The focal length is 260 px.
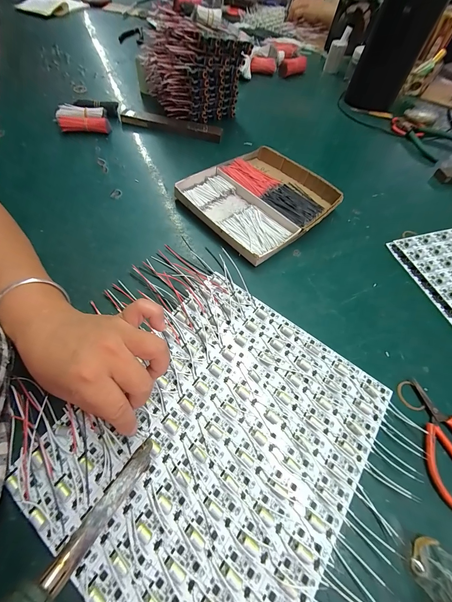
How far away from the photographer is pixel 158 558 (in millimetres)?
194

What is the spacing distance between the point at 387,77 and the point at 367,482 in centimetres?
79.4

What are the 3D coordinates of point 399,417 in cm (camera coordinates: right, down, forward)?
(17.1, 11.7, 26.9)

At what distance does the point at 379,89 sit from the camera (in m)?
0.622

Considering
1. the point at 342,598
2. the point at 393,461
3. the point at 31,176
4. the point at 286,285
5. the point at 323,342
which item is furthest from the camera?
the point at 31,176

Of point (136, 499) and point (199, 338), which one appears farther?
point (199, 338)

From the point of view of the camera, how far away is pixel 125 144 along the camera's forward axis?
48.0 centimetres

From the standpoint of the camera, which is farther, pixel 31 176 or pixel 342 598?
pixel 31 176

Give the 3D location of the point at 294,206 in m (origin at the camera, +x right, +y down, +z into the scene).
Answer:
(0.104, -0.149, 0.408)

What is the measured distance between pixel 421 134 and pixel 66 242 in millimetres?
744

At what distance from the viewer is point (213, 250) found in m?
0.360

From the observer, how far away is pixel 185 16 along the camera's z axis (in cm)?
42.6

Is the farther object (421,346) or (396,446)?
(421,346)

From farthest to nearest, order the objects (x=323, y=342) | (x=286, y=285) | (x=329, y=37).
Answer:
(x=329, y=37) → (x=286, y=285) → (x=323, y=342)

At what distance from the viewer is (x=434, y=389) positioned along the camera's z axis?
0.291 m

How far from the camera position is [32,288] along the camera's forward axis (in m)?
0.221

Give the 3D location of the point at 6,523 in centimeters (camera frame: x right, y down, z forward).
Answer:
(-17.4, 17.4, 19.2)

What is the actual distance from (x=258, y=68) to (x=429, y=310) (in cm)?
79.2

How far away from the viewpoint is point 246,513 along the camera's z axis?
0.216 meters

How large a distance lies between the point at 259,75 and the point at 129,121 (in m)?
0.444

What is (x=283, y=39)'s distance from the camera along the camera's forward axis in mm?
936

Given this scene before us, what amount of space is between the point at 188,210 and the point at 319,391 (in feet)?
1.019

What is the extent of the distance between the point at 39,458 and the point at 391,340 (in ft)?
1.252
